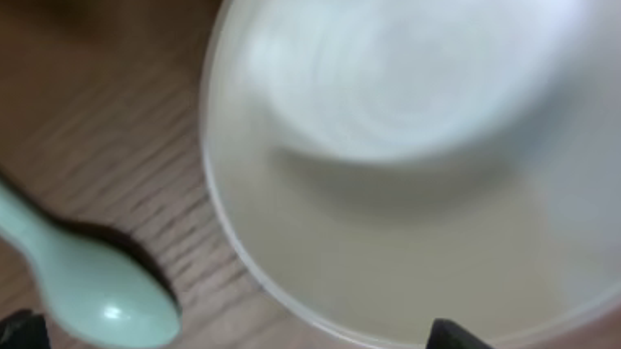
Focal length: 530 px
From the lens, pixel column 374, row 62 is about 15.4 cm away.
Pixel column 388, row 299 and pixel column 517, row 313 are 3.3 cm apart.
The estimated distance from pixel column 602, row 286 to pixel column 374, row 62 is 8.4 cm.
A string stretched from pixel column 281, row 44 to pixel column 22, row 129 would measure 8.0 cm.
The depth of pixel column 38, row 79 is 14.1 cm.
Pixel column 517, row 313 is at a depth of 14.6 cm.
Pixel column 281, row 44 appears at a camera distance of 14.6 cm.
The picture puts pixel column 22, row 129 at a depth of 14.5 cm.
